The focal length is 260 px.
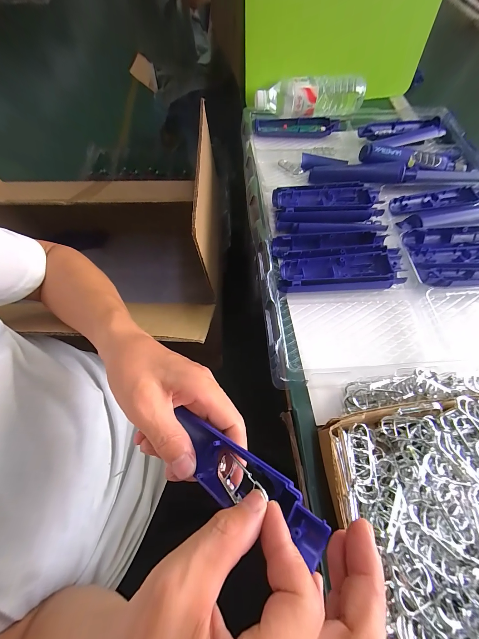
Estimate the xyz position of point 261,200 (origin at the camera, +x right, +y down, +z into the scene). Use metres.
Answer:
(0.038, -0.202, 0.436)

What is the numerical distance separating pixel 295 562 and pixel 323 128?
2.188ft

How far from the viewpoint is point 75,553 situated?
0.263 metres

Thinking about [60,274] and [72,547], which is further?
[60,274]

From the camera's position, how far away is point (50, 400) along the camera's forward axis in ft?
0.941

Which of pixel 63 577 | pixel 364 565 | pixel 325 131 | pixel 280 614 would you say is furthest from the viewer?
pixel 325 131

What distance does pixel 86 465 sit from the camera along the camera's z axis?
0.282m

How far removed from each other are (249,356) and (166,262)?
561 millimetres

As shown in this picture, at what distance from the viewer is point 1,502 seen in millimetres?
222

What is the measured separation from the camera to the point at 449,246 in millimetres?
401

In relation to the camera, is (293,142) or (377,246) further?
(293,142)

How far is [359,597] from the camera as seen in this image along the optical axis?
130mm

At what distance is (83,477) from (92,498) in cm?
2.6

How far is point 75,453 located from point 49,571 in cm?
10.1

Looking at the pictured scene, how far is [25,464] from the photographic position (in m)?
0.242

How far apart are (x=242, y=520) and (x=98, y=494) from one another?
22.9cm

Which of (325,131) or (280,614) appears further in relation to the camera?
(325,131)

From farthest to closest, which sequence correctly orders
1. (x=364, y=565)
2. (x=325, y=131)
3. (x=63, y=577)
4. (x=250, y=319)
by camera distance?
(x=250, y=319) → (x=325, y=131) → (x=63, y=577) → (x=364, y=565)

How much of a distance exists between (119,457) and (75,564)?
0.099 metres

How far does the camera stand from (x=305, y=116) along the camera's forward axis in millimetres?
551

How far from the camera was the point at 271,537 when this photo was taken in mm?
140

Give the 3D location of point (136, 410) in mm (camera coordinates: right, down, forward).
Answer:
(-75, 66, 188)

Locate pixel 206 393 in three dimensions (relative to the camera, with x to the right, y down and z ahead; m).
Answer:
(-0.026, 0.058, 0.202)
